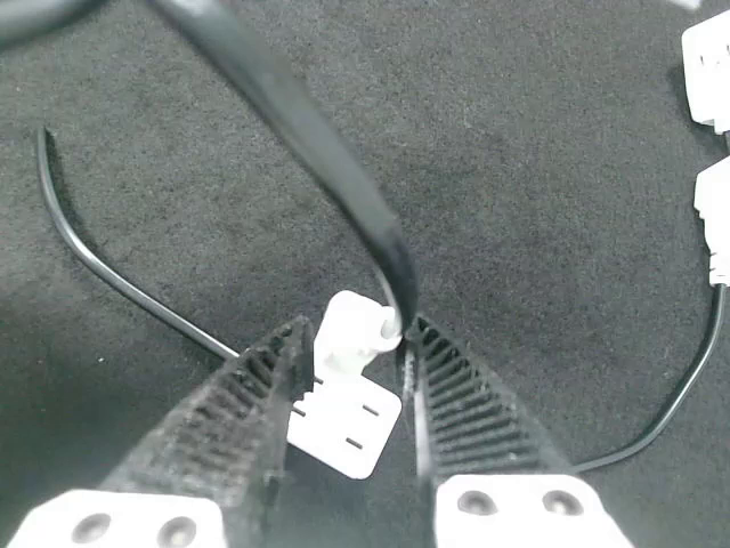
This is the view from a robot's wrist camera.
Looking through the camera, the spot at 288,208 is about 8 in away.
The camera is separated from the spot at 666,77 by 11 in.
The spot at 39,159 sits 8 in from the camera.
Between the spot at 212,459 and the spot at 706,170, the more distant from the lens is the spot at 706,170.
